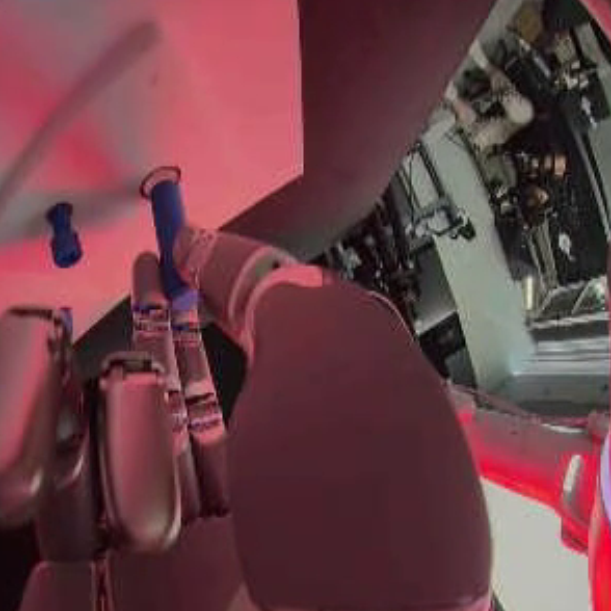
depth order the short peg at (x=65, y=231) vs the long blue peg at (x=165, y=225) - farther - The long blue peg.
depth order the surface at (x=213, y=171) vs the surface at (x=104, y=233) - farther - The surface at (x=213, y=171).
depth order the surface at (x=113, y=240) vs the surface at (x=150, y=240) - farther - The surface at (x=150, y=240).
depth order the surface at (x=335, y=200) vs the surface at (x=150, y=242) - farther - The surface at (x=335, y=200).
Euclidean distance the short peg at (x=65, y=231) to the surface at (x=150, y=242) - 9 centimetres.
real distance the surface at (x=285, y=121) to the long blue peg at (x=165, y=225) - 9 centimetres.
